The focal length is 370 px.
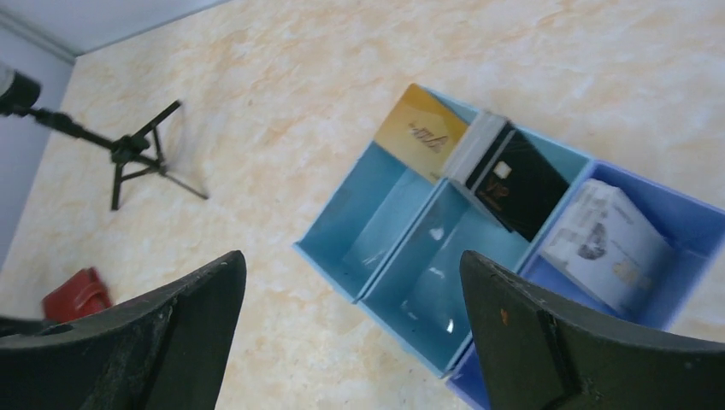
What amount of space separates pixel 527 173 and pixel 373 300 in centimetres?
14.3

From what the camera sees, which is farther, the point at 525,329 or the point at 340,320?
the point at 340,320

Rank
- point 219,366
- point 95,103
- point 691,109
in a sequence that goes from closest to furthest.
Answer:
point 219,366
point 691,109
point 95,103

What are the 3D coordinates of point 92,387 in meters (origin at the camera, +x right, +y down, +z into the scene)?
(-0.046, 0.031, 0.063)

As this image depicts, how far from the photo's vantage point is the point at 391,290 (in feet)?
0.948

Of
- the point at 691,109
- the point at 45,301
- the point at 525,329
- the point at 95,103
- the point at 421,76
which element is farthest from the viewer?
the point at 95,103

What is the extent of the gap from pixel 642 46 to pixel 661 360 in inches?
13.88

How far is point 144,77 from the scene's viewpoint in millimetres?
624

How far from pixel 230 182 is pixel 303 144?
11.0cm

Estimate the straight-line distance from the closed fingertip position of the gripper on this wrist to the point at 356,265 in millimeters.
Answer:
203

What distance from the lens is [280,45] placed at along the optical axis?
49.7 cm

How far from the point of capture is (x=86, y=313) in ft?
1.569

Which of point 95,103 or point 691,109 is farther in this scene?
point 95,103

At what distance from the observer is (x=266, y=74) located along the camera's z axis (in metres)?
0.492

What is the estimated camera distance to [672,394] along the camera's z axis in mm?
52

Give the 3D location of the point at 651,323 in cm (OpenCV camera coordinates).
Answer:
(16.9, 6.8, 21.4)

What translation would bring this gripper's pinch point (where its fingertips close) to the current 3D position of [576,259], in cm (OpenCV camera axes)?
(13.0, 1.0, 6.7)

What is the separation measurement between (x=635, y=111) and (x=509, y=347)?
11.22 inches

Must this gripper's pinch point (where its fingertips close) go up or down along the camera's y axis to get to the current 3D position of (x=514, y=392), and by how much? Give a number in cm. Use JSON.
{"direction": "down", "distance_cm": 2.9}

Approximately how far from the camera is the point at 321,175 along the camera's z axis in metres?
0.405

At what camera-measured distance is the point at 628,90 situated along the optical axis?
0.979ft

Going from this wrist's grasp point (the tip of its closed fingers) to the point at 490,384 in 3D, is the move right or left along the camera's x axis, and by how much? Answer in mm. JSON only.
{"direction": "right", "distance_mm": 44}

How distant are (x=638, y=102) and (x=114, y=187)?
0.608m

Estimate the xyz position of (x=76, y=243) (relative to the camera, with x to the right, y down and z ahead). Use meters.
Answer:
(-0.444, 0.055, 0.567)

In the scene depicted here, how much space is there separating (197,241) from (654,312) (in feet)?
1.473

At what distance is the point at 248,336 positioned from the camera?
384 millimetres

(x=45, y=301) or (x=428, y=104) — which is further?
(x=45, y=301)
